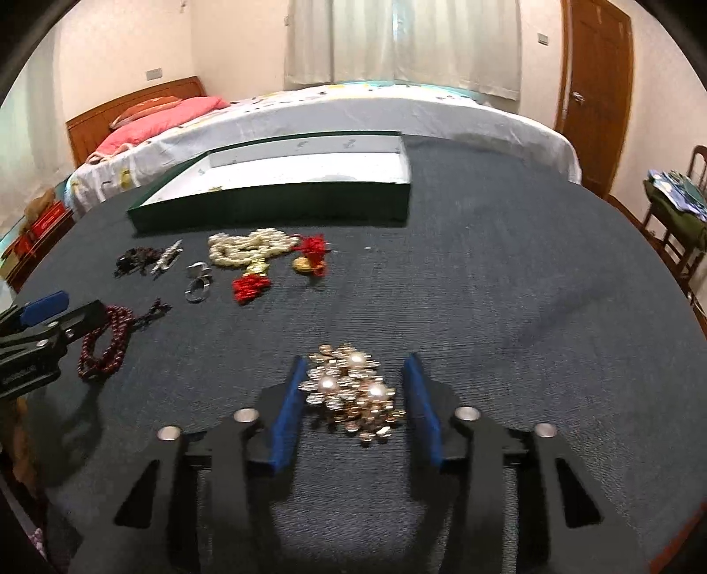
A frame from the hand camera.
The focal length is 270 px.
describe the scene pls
A gripper with blue-padded fingers is around a sparkly flower-like ornament on a dark cloth-covered table, with beaded jewelry and an open box behind it and a bed in the background.

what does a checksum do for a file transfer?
It lets you check whether the data got corrupted or changed along the way.

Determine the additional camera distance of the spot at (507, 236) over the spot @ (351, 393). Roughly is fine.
around 10 cm

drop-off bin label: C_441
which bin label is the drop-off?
C_441

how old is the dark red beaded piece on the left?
I can't tell its age from the photo.

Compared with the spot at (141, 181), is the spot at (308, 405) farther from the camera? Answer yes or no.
no

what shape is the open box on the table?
It's rectangular.

